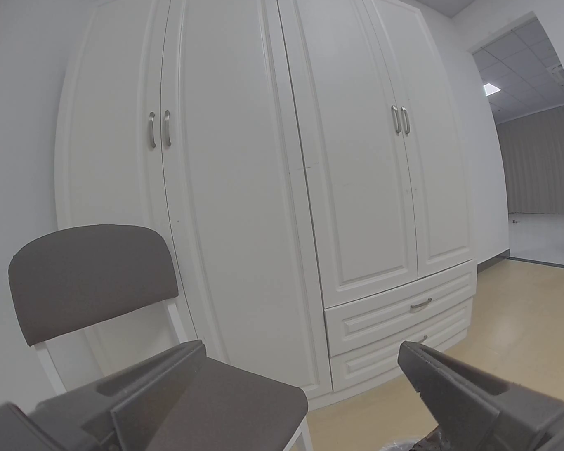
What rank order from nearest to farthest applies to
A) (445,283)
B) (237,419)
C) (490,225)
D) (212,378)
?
1. (237,419)
2. (212,378)
3. (445,283)
4. (490,225)

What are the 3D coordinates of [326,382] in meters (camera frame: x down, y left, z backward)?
(0.569, -0.154, -0.648)

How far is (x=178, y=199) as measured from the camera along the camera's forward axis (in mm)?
562

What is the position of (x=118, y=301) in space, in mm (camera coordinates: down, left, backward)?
(160, 366, -393)

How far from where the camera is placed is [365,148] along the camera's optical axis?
655mm

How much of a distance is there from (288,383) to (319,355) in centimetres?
15.1

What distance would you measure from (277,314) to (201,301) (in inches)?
8.90

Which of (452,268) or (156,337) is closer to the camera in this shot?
(156,337)

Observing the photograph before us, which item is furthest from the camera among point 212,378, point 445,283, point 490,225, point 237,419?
point 490,225

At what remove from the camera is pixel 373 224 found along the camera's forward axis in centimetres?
66.5

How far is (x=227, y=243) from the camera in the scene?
587 millimetres

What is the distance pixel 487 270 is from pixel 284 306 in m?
2.15

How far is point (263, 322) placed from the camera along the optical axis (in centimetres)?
60.7

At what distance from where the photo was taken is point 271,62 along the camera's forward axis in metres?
0.59

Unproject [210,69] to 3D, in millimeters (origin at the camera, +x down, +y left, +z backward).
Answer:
(-480, 227, -565)

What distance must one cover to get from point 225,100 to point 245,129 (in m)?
0.11

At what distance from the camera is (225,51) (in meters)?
0.57

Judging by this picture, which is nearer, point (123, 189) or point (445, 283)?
point (123, 189)

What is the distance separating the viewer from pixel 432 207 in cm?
71.2

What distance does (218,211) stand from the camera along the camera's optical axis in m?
0.58

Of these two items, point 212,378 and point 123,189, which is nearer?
point 212,378

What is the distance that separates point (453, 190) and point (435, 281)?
0.39 m

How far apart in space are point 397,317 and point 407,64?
1024 millimetres
